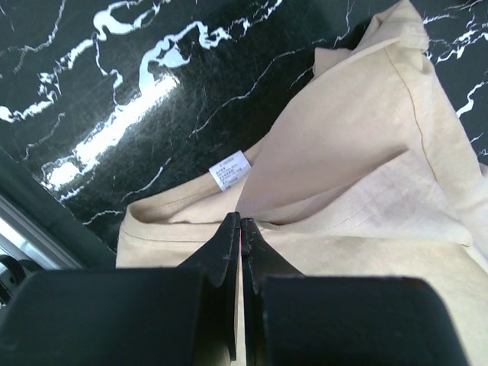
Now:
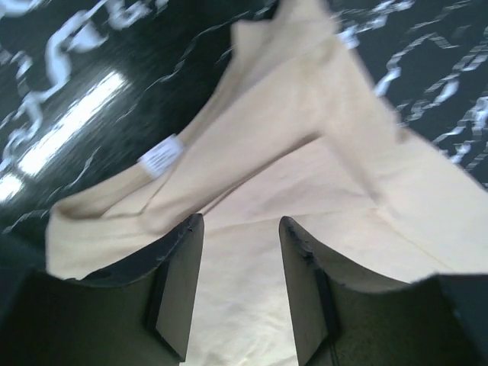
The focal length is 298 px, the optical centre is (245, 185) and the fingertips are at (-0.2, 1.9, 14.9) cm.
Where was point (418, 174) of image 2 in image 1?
out of view
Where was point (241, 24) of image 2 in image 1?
[318, 50]
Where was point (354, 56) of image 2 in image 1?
[438, 82]
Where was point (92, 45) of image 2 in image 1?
[178, 64]
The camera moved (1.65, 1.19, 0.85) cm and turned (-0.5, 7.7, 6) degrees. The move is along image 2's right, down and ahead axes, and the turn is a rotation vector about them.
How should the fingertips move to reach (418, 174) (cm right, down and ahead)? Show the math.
Same point in image 1: out of view, so can't triangulate
Depth by eye ~ 30.2 cm
Right of the camera ~ 17.7 cm
Down from the camera ~ -1.2 cm
From the fingertips = (right, down, depth) - fingertips = (17.7, -1.2, 30.2) - (-0.2, 1.9, 14.9) = (17.9, -3.1, 15.3) cm
Is that point where the fingertips would close? no
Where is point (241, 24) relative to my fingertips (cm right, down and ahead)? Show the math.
Same point in image 1: (318, 50)
Lens distortion: small
With the camera's turn undone = (318, 50) rotated by (0.5, -7.7, -6) degrees = (263, 45)
Shift in x = 263 - 241 = 22 px
Pixels from centre = 263 - 245 = 18 px
Depth = (focal length * move right - pixels from centre * move ahead) / shift = (298 * 1.65 - 18 * 0.85) / 22 = (491.7 - 15.3) / 22 = 476.4 / 22 = 21.7 cm
Right of the camera ~ -0.3 cm
Down from the camera ~ -11.9 cm
From the fingertips = (right, down, depth) - fingertips = (-0.3, -11.9, 21.7) - (-0.2, 1.9, 14.9) = (-0.1, -13.8, 6.8) cm
Is that point where the fingertips would close? no
